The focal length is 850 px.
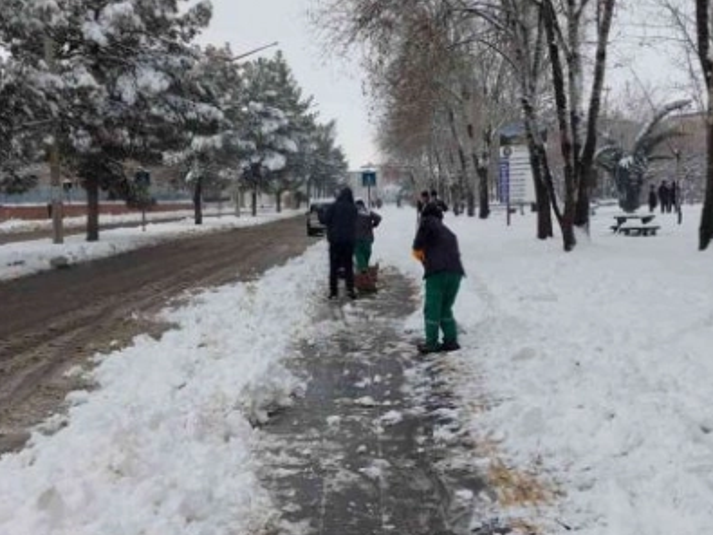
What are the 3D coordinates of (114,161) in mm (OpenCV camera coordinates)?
(-8647, -3766, 30295)

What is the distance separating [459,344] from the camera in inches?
381

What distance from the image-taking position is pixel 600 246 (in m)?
21.6

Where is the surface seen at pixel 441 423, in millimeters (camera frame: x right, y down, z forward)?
(661, 1219, 6604)

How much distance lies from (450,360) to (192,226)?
129 ft

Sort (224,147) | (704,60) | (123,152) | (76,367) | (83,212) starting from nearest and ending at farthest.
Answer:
(76,367) < (704,60) < (123,152) < (224,147) < (83,212)

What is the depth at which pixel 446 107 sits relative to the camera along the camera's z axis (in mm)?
44110

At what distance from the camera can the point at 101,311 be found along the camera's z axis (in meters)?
13.2

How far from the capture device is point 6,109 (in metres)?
19.5

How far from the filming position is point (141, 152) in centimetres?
3091

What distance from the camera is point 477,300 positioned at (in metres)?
13.0

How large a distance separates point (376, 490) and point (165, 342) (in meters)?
5.32

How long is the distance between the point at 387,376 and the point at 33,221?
4963cm

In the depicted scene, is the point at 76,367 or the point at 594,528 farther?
the point at 76,367

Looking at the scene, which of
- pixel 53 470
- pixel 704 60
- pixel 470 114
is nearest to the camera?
pixel 53 470

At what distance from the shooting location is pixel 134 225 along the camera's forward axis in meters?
51.8

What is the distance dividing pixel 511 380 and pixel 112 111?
25.0 m

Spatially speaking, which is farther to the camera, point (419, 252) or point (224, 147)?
point (224, 147)

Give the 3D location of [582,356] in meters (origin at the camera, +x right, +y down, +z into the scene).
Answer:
(2.17, 0.86, 8.19)

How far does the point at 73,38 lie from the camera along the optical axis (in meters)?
28.7

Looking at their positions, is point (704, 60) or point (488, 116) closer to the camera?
point (704, 60)

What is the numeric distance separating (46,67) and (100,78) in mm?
6055

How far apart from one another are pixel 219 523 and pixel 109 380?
3.89m
